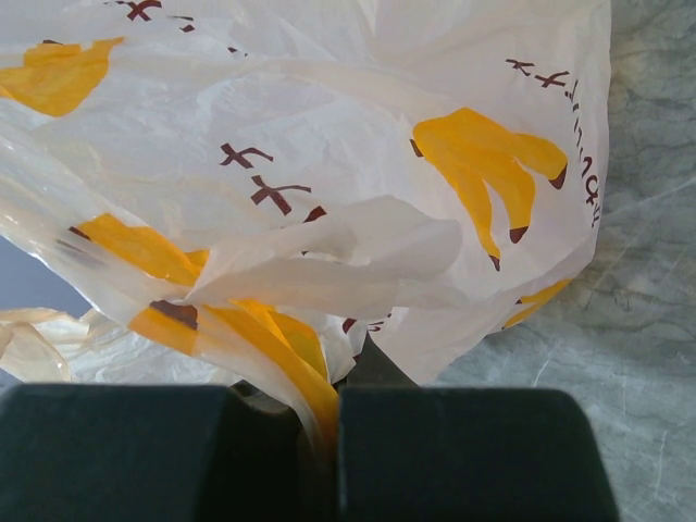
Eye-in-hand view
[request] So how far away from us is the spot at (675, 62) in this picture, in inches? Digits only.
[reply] 7.4
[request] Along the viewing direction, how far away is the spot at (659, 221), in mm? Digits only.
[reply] 200
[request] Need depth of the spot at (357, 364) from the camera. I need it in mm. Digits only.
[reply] 91
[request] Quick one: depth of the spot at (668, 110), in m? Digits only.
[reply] 0.192
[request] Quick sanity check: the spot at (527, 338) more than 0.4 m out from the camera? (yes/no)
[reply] No.
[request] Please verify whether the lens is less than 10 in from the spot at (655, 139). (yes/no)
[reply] Yes.
